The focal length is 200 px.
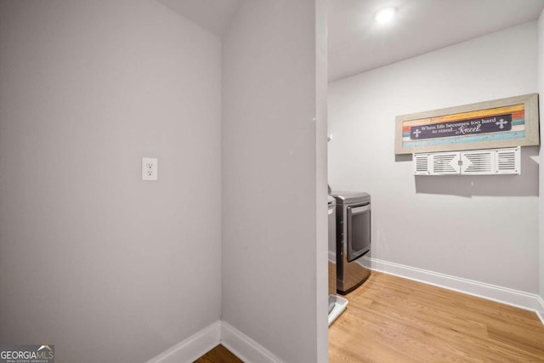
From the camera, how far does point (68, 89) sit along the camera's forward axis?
897 mm

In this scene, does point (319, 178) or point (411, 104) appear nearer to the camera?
point (319, 178)

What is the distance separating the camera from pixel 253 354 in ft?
3.95

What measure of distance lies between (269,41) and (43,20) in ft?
3.27

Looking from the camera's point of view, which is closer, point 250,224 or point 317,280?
point 317,280

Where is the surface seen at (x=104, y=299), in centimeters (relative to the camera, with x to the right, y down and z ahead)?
(-81, 57, 99)

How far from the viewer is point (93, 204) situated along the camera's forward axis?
955 millimetres

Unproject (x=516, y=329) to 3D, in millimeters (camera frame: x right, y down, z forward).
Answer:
(1779, 1076, 1489)

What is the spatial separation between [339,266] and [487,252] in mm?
1381

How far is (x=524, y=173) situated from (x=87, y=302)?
3208mm

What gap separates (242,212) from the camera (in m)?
1.33

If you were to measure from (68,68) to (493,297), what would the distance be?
345cm

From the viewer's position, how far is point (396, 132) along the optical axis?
2.38 m

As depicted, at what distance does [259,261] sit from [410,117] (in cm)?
228

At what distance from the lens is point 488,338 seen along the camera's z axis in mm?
1406

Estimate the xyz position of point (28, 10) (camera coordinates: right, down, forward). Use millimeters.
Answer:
(-969, -680, 814)

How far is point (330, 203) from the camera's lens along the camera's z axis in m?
1.66

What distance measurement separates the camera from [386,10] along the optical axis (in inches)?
64.7

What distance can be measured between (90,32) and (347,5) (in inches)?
67.3

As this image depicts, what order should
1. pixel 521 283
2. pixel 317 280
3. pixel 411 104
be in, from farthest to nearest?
1. pixel 411 104
2. pixel 521 283
3. pixel 317 280

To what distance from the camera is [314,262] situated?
0.98 metres

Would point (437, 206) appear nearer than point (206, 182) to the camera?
No

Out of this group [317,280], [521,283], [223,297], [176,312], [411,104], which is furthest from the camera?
[411,104]
